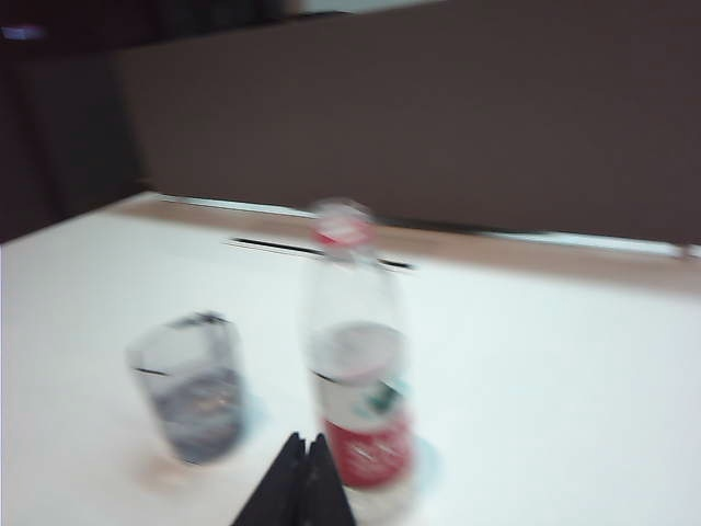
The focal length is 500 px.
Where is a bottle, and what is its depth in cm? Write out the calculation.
Position in the image: (356, 358)
Edges: (309, 363), (404, 356)
Size in the image = sqrt((404 - 309)**2 + (363 - 356)**2) = 95 px
Actual size ~ 5.8 cm
Distance = focal length * actual size / size in the image = 500 * 5.8 / 95 = 30.5 cm
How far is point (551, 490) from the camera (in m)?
0.35
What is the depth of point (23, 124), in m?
2.33
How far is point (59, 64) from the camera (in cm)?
244.5
